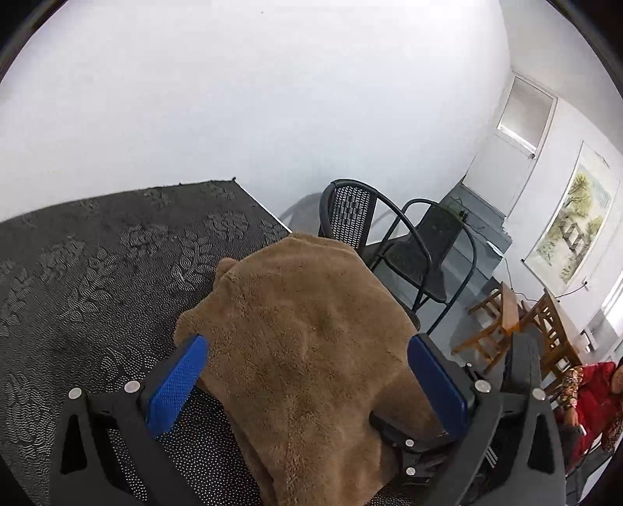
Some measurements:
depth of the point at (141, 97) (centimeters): 32.1
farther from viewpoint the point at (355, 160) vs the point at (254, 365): point at (355, 160)
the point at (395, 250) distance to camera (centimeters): 137.3
